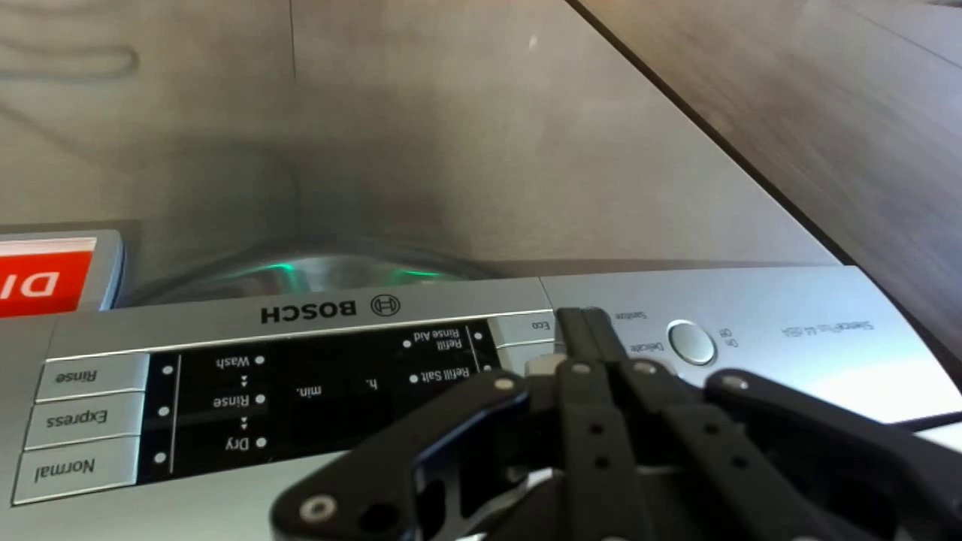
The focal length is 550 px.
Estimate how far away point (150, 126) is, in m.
0.299
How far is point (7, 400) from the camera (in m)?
0.167
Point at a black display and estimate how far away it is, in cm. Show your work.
Location: (255, 403)
Opposite edges: (144, 419), (498, 361)
Size in pixels = √((498 − 144)² + (419 − 361)²) = 359 px
Real size ≈ 11.9 cm
Depth = focal length × real size / size in pixels = 550 × 11.9 / 359 = 18.2 cm
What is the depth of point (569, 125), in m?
0.387
